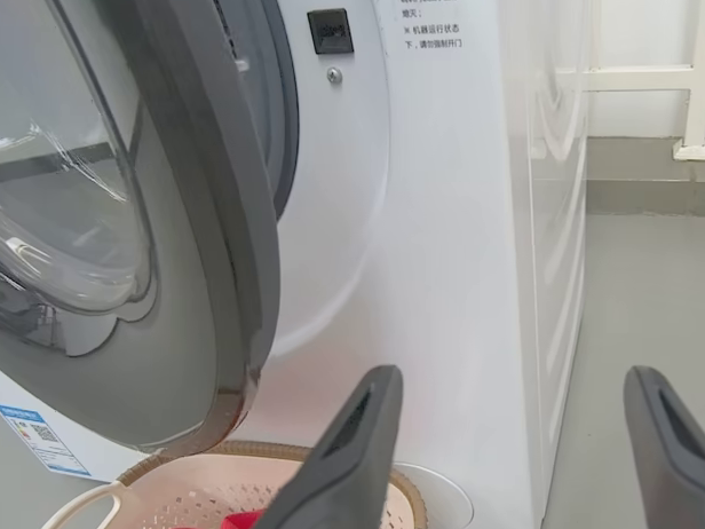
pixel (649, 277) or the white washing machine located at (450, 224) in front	white washing machine located at (450, 224)
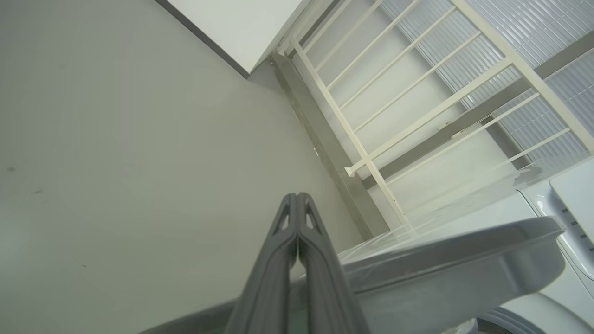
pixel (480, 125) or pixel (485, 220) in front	pixel (485, 220)
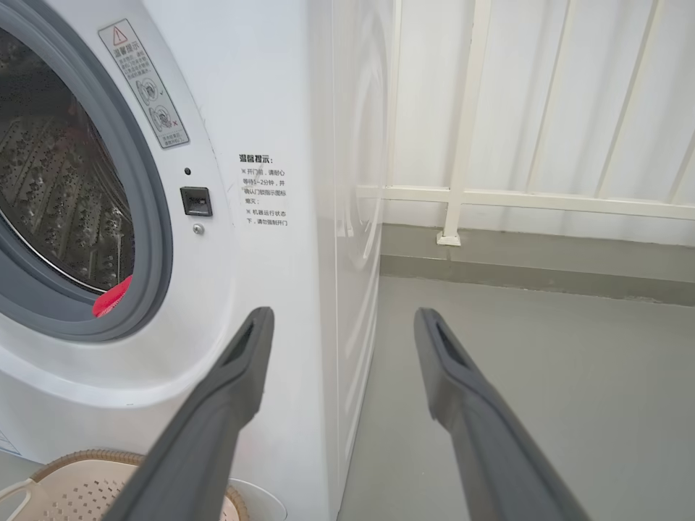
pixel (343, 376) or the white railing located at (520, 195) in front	pixel (343, 376)
